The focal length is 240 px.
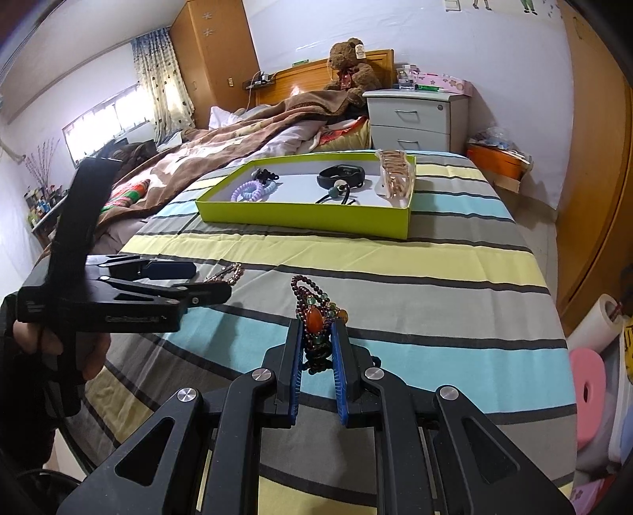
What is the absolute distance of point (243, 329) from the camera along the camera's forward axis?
17.8cm

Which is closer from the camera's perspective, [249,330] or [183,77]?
[249,330]

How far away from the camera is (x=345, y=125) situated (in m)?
1.018

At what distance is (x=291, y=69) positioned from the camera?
1.489 metres

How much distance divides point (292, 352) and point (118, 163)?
2.723 meters

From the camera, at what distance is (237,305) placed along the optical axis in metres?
0.196

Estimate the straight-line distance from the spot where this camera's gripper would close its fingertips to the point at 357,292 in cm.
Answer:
6.5

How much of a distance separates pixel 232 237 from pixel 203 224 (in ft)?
0.259

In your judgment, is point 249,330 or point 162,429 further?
point 249,330

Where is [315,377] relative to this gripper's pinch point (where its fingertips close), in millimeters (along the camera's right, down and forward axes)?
(0, 32, 11)

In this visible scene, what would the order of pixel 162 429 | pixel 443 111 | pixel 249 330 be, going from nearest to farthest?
pixel 162 429
pixel 249 330
pixel 443 111

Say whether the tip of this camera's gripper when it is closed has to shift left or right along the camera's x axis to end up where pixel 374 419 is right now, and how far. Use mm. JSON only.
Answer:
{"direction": "right", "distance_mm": 18}

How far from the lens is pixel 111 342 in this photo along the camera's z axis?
18.3 centimetres

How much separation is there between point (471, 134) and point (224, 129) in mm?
1520

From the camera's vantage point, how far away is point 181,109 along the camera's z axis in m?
2.041

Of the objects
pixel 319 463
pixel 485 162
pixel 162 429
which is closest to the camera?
pixel 162 429

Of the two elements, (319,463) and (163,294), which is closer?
(319,463)

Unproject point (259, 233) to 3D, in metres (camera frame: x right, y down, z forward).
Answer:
(-0.063, -0.037, 0.271)

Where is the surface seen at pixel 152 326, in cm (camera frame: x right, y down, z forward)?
(-9.9, 3.7, 12.2)

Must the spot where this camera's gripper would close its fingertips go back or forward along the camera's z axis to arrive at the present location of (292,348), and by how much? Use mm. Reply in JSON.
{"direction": "back", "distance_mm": 36}

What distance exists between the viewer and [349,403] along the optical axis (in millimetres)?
69

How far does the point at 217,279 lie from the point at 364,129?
3.565ft

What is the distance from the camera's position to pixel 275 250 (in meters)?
0.242

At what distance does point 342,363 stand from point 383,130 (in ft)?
3.740

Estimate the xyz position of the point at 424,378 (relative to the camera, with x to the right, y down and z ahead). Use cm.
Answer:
(6.6, 6.7, 12.4)

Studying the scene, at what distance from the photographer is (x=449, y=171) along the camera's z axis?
0.311m

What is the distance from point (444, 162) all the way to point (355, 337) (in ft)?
1.140
